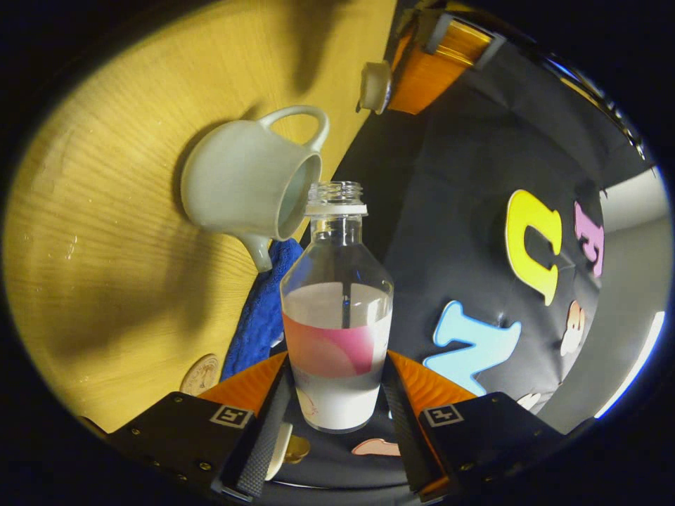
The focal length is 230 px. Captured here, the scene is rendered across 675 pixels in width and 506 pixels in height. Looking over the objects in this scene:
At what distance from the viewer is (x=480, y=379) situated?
40.0 cm

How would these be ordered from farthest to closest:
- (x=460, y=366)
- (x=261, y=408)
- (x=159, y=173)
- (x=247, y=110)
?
(x=460, y=366), (x=247, y=110), (x=159, y=173), (x=261, y=408)

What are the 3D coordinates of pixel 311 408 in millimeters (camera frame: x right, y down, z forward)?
(-17, 115, 111)

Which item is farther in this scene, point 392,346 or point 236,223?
point 392,346

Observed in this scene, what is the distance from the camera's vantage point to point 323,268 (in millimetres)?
100

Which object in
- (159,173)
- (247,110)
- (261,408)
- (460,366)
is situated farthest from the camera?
(460,366)

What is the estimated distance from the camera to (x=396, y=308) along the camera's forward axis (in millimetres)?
430

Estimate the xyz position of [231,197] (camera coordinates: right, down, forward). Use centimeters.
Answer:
(-5.5, -3.3, 10.4)

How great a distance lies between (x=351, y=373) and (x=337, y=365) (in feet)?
0.036

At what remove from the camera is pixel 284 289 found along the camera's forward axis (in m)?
0.105

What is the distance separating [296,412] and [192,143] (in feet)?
1.881

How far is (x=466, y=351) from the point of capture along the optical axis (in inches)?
16.22

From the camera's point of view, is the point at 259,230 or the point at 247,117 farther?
the point at 247,117

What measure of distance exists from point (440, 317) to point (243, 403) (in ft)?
1.473

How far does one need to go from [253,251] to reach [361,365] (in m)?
0.097

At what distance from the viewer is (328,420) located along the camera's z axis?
10.9 centimetres

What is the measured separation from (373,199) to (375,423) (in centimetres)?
60.9

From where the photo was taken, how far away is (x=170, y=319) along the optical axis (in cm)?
14.6

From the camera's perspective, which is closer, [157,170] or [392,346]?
[157,170]

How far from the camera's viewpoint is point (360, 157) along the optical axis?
0.511 metres

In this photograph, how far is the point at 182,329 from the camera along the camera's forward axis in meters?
0.166

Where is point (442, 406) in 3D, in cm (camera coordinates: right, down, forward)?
(4.3, 7.1, 6.2)

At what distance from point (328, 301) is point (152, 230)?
123 millimetres
